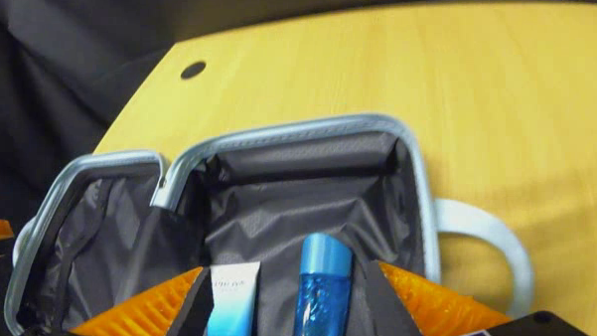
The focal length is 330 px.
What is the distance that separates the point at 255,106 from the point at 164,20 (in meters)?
0.319

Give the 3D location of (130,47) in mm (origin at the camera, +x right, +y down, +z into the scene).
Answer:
(-365, -290, 577)

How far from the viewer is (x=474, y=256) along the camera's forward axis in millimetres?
238

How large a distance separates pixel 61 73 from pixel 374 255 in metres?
0.859

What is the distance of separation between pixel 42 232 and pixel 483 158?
530 mm

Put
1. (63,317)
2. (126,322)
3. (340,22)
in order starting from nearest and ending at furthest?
1. (126,322)
2. (63,317)
3. (340,22)

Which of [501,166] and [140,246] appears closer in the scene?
[140,246]

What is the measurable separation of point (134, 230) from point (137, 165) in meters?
0.085

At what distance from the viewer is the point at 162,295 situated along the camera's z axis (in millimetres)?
106

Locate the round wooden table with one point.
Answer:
[462,69]

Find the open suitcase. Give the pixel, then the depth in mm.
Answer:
(298, 130), 274 mm

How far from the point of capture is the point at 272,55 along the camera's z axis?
487 millimetres

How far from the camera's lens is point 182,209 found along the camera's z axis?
0.279 meters

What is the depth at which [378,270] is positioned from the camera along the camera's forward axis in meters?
0.125

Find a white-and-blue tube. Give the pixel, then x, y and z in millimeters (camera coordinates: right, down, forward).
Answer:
[233, 317], at (-50, 140, 231)

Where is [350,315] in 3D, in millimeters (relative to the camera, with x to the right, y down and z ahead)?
(40, 129, 220)

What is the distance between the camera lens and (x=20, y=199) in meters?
0.653

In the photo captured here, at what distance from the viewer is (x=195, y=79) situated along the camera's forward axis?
507mm

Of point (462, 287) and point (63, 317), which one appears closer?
point (462, 287)

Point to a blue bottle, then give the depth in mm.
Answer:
(321,308), 210 mm

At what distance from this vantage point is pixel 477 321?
0.265 feet
